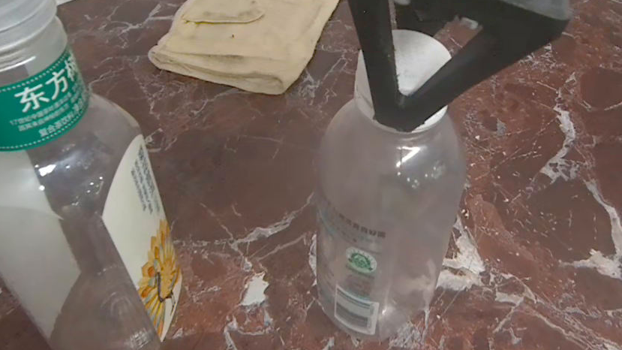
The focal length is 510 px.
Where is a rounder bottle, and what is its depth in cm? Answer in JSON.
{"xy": [391, 200], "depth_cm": 22.1}
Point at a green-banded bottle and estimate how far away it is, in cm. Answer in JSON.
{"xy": [53, 185], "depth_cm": 19.0}
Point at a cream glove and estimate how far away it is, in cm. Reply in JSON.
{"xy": [256, 13], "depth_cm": 50.9}
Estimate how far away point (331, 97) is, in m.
0.440
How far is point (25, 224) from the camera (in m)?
0.193
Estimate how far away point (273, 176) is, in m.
0.373
